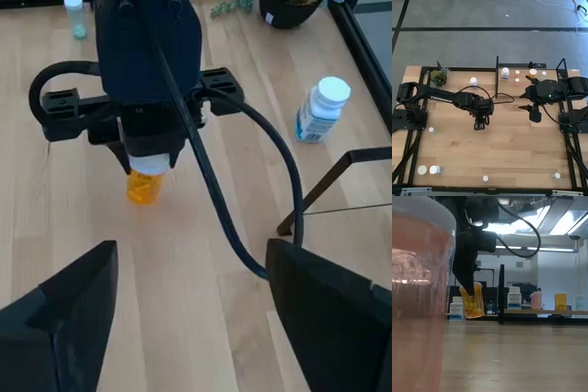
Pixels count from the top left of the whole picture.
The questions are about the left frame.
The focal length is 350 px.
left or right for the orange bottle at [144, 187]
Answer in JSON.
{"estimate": "left"}
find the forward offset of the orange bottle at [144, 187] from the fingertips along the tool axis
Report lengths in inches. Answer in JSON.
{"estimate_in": 11.0}
